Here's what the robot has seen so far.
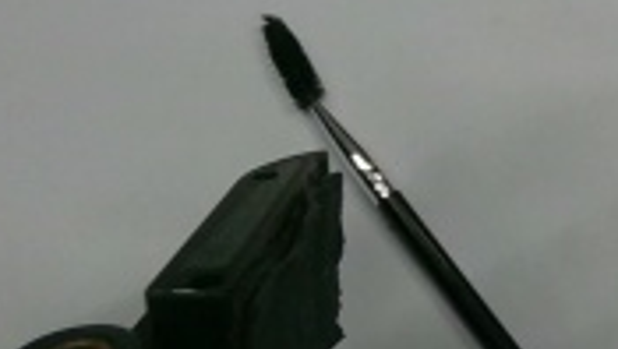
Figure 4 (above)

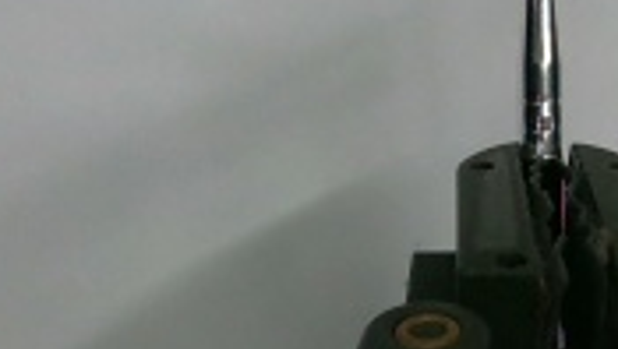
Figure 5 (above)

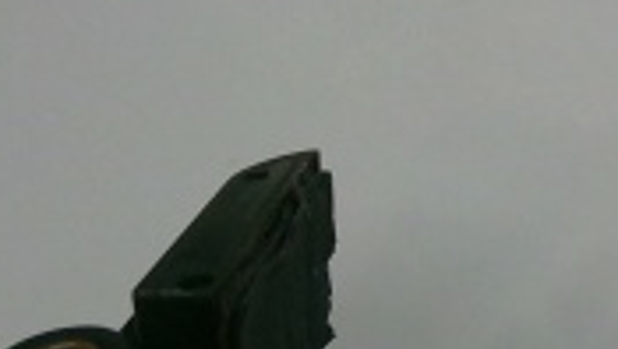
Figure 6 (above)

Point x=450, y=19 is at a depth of 24.9 cm.
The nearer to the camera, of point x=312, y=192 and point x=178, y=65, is point x=312, y=192.
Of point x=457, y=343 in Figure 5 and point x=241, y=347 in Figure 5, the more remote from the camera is point x=241, y=347 in Figure 5.
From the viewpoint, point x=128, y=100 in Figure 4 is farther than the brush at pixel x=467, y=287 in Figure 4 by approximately 3.2 cm.
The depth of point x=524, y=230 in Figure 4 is 16.2 cm.
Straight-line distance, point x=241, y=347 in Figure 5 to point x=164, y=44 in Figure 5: 7.0 cm.
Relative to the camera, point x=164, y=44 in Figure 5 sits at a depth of 18.2 cm.
